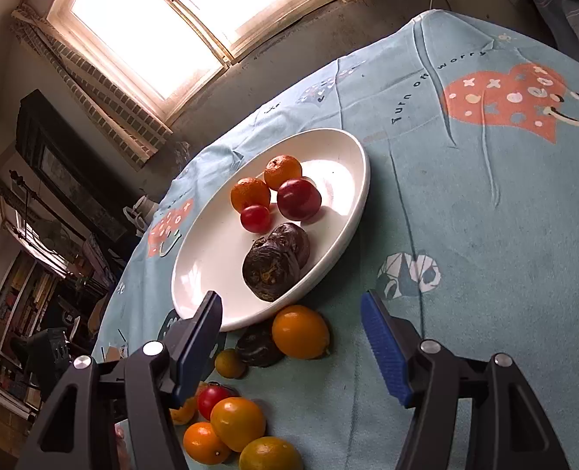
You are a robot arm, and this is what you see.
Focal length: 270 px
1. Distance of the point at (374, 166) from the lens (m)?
The camera sees the point at (374, 166) at a depth of 0.230 m.
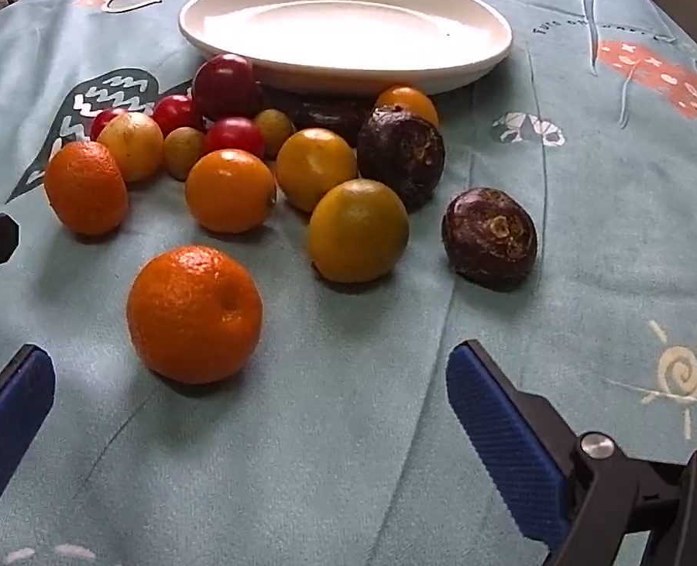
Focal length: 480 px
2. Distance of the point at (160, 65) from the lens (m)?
The camera sees the point at (160, 65) at a depth of 0.323 m.
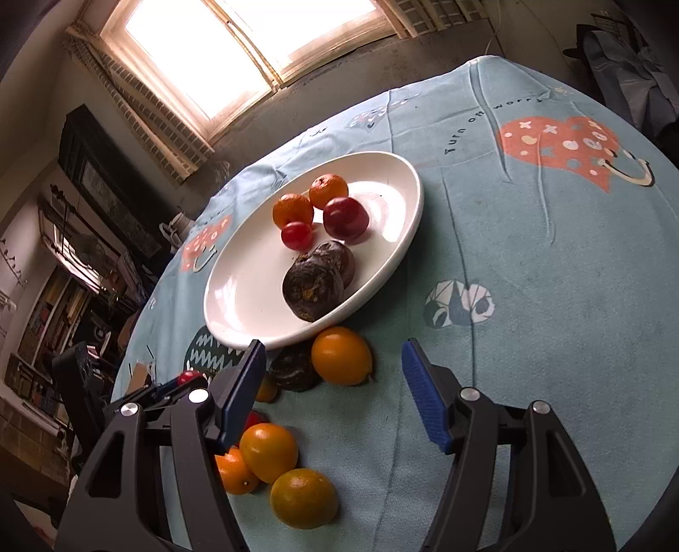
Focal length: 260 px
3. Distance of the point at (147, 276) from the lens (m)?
The camera sees the point at (147, 276) at a depth of 1.707 m.
